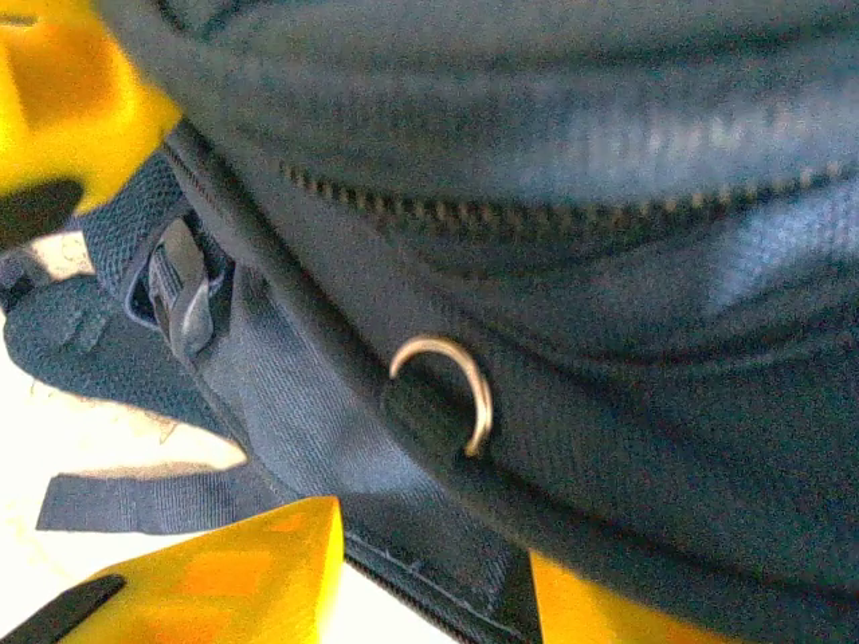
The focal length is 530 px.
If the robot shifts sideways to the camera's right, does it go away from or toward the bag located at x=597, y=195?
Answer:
toward
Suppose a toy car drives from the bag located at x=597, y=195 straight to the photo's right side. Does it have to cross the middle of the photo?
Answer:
no
